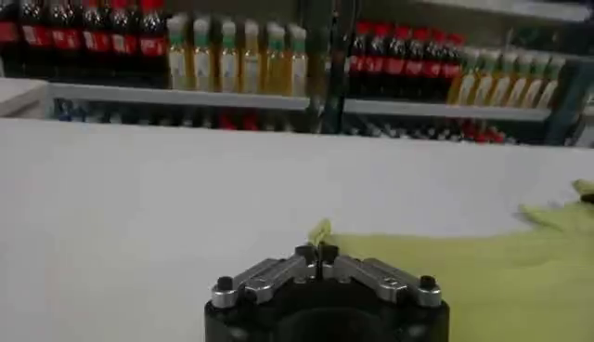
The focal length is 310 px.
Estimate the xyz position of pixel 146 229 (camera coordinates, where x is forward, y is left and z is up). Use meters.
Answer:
(0.269, 0.134, -0.047)

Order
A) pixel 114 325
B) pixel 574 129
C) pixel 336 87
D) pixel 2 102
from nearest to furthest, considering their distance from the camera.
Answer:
1. pixel 114 325
2. pixel 2 102
3. pixel 336 87
4. pixel 574 129

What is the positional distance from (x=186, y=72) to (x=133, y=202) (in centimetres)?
71.6

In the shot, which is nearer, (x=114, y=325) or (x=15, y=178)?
(x=114, y=325)

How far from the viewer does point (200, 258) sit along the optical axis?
245 millimetres

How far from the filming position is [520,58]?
1.11m

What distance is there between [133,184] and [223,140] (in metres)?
0.16

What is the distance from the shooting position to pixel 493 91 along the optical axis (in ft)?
3.73

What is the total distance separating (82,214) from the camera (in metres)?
0.28

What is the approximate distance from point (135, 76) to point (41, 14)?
248 millimetres

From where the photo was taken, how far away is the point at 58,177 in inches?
12.76

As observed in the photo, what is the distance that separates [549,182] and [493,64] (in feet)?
2.67

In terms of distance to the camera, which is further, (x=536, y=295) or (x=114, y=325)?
(x=536, y=295)

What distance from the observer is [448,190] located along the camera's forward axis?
0.40m

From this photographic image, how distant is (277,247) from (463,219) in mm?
216

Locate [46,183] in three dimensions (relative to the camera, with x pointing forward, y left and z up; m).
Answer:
(0.312, 0.258, -0.009)

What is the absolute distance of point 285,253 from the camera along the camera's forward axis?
26.2cm

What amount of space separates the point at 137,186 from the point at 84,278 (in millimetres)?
128

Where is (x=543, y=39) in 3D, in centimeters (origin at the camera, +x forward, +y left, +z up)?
(126.5, -102.1, 56.3)

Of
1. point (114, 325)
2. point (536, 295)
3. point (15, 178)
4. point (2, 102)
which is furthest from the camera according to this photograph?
point (2, 102)

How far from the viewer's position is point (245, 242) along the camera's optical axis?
0.27 m

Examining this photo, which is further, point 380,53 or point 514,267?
point 380,53

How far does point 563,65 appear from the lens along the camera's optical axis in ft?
3.79
